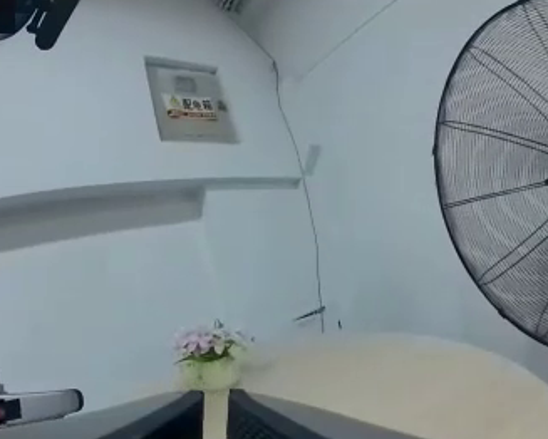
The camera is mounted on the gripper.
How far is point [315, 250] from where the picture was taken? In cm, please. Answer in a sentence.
The depth is 161.2 centimeters.
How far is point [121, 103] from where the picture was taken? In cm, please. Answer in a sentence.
The depth is 100.8 centimeters.
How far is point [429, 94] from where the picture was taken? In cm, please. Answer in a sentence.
The depth is 116.5 centimeters.
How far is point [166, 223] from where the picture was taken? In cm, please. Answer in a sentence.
The depth is 112.5 centimeters.
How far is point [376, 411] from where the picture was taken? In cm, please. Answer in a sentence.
The depth is 35.9 centimeters.
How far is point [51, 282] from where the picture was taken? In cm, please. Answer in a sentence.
The depth is 72.4 centimeters.
